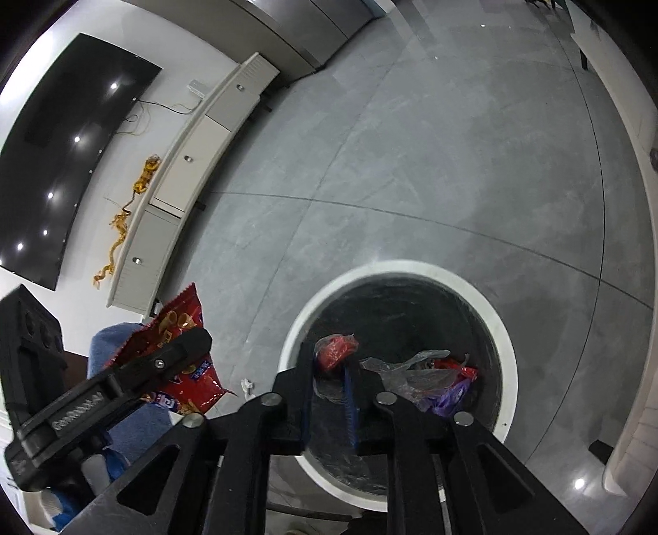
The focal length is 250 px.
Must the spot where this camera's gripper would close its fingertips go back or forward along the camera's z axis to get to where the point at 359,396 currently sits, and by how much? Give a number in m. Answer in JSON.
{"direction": "back", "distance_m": 0.042}

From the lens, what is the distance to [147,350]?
126 mm

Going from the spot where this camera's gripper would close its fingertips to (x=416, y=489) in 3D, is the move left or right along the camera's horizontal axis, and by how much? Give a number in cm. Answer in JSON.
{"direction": "right", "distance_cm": 2.2}

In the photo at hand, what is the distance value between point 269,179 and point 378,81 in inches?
25.72

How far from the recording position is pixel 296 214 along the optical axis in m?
0.80

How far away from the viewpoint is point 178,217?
1.25m

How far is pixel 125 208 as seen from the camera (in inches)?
44.79

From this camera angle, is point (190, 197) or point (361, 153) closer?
point (361, 153)

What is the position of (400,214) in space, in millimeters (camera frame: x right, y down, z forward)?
(178, -170, 561)

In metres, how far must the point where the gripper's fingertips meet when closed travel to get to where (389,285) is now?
0.15

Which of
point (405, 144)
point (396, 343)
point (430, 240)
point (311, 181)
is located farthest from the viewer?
point (311, 181)

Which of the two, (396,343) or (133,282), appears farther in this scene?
(133,282)

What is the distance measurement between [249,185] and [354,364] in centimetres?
118.7

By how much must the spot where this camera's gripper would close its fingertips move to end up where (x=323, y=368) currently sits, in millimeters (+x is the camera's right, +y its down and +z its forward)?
(-2, 0, -19)

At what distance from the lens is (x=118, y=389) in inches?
3.35

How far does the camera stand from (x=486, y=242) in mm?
417

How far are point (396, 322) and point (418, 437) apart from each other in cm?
29.0

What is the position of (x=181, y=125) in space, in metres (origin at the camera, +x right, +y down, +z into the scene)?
(-0.951, -1.070, 1.230)

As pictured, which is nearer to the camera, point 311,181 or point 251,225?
point 311,181

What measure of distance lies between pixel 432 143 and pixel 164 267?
1461mm

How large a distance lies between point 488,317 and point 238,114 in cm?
164.8

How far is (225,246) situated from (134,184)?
83.1cm

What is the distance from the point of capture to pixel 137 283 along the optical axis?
118.1 centimetres

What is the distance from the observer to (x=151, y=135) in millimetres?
1120

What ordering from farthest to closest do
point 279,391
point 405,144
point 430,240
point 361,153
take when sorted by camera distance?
point 361,153
point 405,144
point 430,240
point 279,391

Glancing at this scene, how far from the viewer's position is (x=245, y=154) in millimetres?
1309

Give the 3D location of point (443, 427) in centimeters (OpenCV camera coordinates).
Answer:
(4.0, 4.8, 6.9)
